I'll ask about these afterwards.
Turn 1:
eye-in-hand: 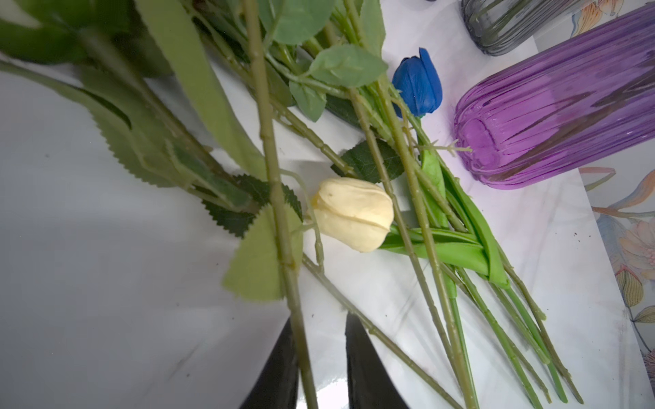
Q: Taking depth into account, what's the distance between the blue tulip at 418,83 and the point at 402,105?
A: 1.8 cm
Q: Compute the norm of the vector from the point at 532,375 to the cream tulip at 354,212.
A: 24.3 cm
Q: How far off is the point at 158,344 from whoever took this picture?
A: 8.4 cm
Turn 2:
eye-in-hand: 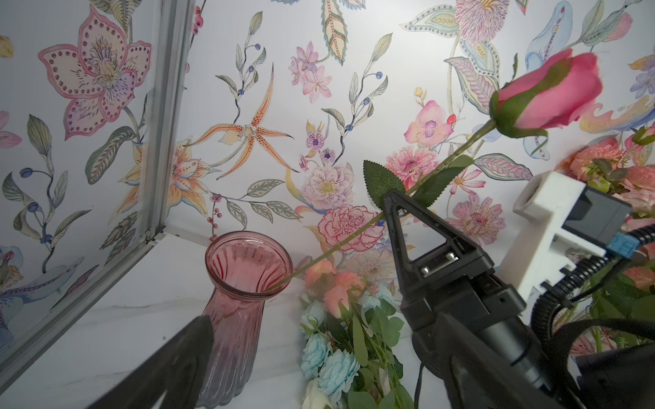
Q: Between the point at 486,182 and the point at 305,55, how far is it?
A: 46.6 cm
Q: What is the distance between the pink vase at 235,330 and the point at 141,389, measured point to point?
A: 23.9 cm
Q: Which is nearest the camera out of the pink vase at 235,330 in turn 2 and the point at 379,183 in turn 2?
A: the point at 379,183 in turn 2
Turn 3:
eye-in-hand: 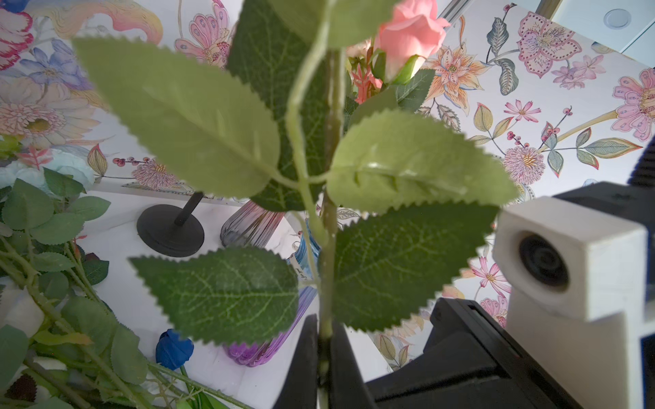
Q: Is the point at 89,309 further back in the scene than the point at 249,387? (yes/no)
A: no
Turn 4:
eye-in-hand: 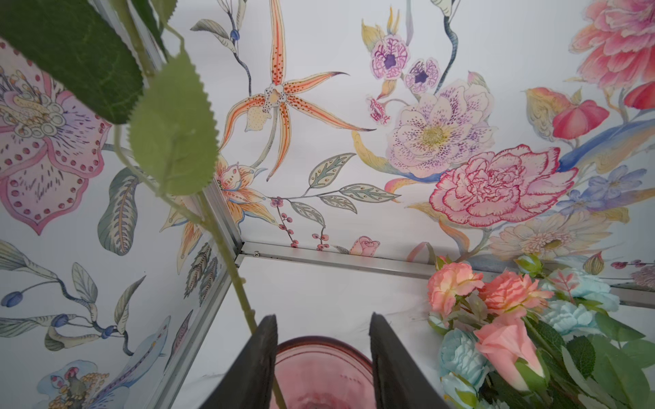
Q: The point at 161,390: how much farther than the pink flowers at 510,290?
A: 6.1 cm
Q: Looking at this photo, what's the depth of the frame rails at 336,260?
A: 44.1 cm
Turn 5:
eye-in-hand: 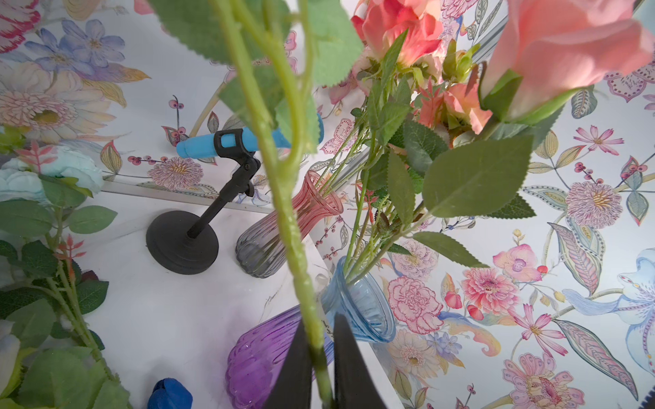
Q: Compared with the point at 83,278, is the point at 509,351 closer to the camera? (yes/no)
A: no
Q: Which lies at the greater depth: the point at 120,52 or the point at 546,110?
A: the point at 120,52
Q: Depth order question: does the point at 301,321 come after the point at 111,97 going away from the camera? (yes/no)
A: no
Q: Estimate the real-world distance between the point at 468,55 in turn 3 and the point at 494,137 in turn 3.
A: 25.8 cm
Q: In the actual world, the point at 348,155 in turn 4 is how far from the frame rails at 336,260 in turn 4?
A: 20.7 cm
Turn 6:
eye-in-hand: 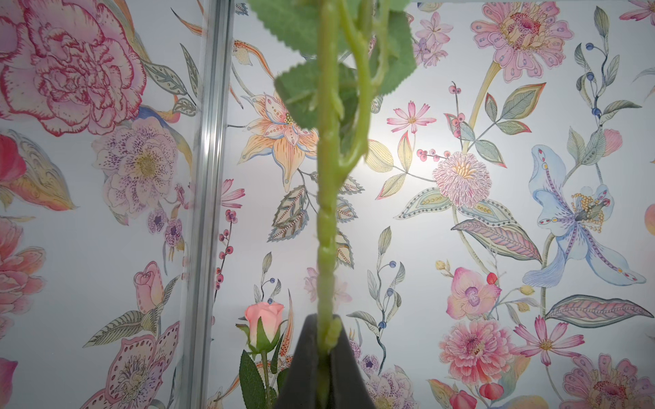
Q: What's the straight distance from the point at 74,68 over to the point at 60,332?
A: 25.5 cm
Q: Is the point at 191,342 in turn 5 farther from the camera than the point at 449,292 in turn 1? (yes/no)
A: yes
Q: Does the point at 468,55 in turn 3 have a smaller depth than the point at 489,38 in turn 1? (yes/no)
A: no
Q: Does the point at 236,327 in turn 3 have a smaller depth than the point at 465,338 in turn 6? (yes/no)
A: yes
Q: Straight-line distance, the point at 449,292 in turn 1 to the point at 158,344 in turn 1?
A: 16.9 cm
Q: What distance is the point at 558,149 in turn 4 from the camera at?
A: 26.1 cm
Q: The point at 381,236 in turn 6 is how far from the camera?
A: 42.9 cm
